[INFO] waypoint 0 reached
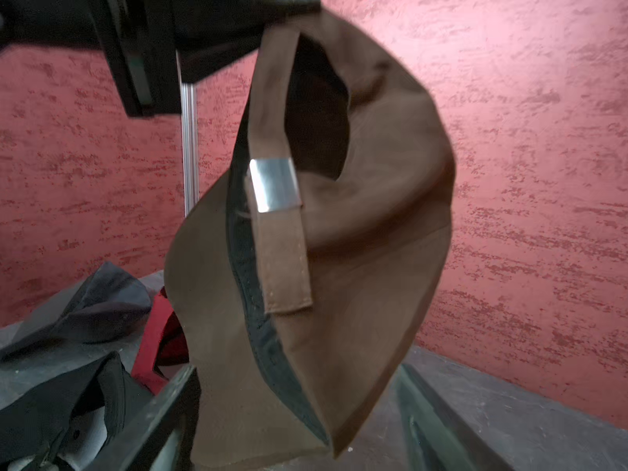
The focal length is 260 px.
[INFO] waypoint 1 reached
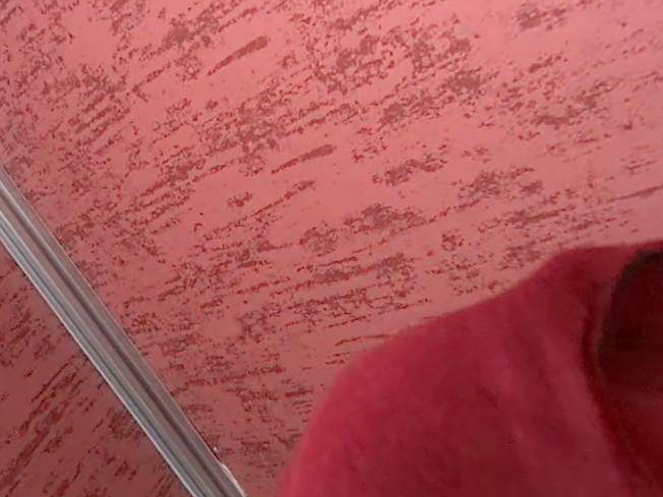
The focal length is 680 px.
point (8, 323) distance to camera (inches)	27.5
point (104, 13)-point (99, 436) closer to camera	point (104, 13)
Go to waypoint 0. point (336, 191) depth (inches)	5.0
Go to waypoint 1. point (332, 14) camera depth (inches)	17.3
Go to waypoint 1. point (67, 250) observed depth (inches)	28.7
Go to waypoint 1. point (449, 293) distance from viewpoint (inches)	20.9
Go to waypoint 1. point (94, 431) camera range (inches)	29.4
